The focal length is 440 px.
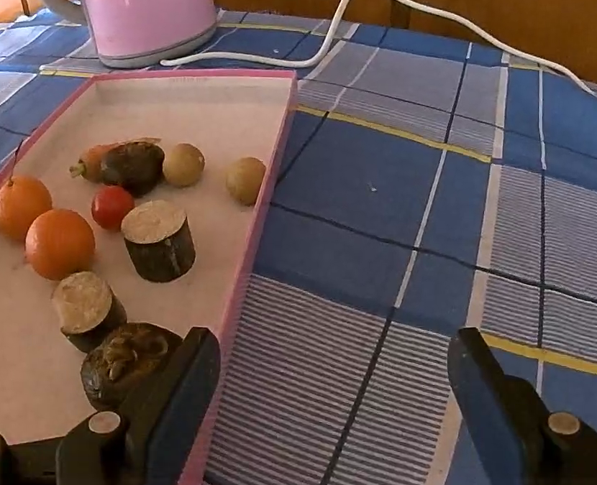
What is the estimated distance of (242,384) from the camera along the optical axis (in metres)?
0.180

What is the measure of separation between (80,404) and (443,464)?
153 millimetres

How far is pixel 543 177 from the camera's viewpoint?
0.895ft

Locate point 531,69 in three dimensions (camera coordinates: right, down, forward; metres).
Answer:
(0.219, -0.163, 0.354)

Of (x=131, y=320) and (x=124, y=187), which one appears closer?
(x=131, y=320)

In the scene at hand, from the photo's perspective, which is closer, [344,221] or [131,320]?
[131,320]

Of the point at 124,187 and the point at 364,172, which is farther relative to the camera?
the point at 364,172

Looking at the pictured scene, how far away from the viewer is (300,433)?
164mm

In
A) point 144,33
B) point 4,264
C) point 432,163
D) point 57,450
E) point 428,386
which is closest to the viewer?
point 57,450

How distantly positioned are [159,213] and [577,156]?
30.0cm

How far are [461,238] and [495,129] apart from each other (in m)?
0.129

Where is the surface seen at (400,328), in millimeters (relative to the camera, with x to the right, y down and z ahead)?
(47, 40, 199)

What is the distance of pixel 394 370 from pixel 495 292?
0.073m

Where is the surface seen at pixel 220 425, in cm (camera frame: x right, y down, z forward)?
(-3.2, 7.4, 16.7)

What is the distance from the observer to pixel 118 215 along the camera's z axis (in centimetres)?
22.8

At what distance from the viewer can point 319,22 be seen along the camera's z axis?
1.495 feet

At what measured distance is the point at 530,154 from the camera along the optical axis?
292 mm

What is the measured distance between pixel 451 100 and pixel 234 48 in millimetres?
224

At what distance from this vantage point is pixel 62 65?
44.2cm

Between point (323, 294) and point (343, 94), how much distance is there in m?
0.194

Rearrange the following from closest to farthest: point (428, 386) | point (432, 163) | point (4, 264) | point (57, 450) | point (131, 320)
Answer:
point (57, 450) → point (428, 386) → point (131, 320) → point (4, 264) → point (432, 163)

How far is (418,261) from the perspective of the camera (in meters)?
0.227

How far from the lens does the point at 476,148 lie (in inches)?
11.66
